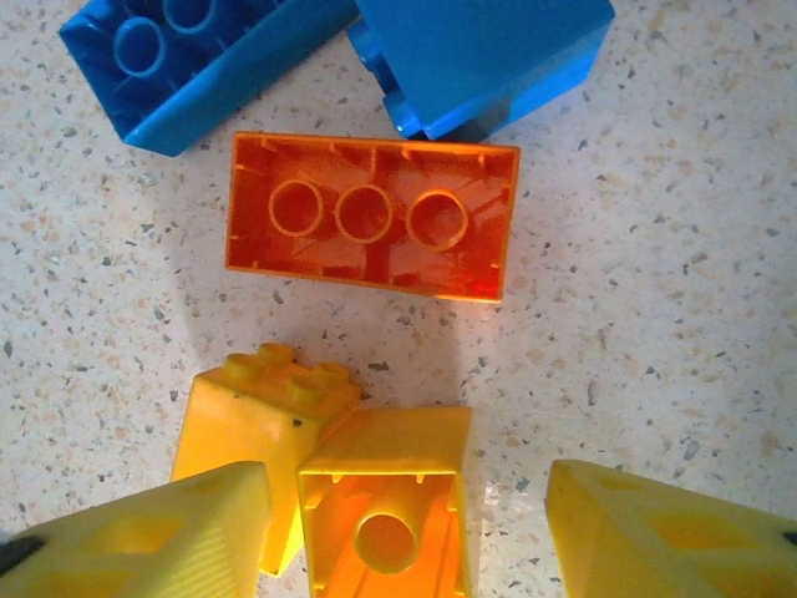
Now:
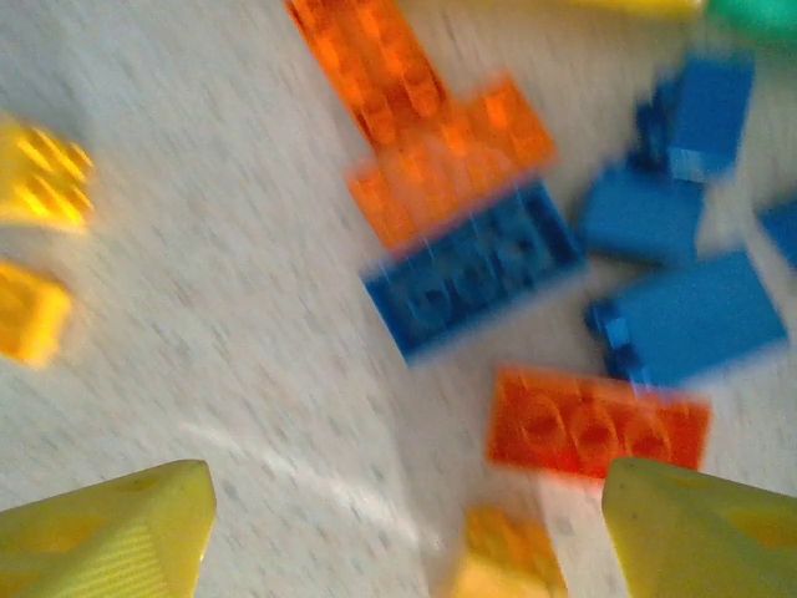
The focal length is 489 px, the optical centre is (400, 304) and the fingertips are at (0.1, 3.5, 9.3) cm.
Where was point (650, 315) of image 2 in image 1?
[391, 13]
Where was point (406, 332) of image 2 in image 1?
[125, 105]
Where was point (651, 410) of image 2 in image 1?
[437, 170]
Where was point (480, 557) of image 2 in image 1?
[211, 379]
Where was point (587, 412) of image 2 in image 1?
[354, 184]
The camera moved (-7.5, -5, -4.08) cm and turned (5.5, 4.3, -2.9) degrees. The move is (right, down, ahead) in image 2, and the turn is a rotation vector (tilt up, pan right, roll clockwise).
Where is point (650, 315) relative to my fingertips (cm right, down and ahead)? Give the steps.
Same point in image 1: (391, 13)
Lens distortion: small
Without the rotation = (391, 13) rotated by (-5.5, -4.3, 2.9) degrees = (368, 72)
Disparity in x = 368 - 650 = -282 px
Pixels from centre = 368 - 400 = -32 px
Depth = (focal length * move right - pixels from centre * move ahead) / disparity = (489 * (-7.5) - (-32) * (-4.08)) / (-282) = (-3667.5 - 130.56) / (-282) = -3798.06 / (-282) = 13.5 cm
Right of the camera = (x - centre x) * depth / focal length = (650 - 400) * 13.5 / 489 = 6.9 cm
Down from the camera = (y - centre y) * depth / focal length = (315 - 304) * 13.5 / 489 = 0.3 cm
From the fingertips = (right, down, depth) - fingertips = (6.9, 0.3, 13.5) - (0.1, 3.5, 9.3) = (6.8, -3.2, 4.2) cm
Between the fingers? no
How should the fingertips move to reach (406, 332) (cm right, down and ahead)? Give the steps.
Same point in image 1: (125, 105)
Lens distortion: small
Without the rotation = (125, 105) rotated by (-5.5, -4.3, 2.9) degrees = (95, 136)
Disparity in x = 95 - 406 = -311 px
Pixels from centre = 95 - 400 = -305 px
Depth = (focal length * move right - pixels from centre * move ahead) / disparity = (489 * (-7.5) - (-305) * (-4.08)) / (-311) = (-3667.5 - 1244.4) / (-311) = -4911.9 / (-311) = 15.8 cm
Right of the camera = (x - centre x) * depth / focal length = (406 - 400) * 15.8 / 489 = 0.2 cm
Down from the camera = (y - centre y) * depth / focal length = (332 - 304) * 15.8 / 489 = 0.9 cm
From the fingertips = (right, down, depth) - fingertips = (0.2, 0.9, 15.8) - (0.1, 3.5, 9.3) = (0.1, -2.6, 6.5) cm
Between the fingers? no
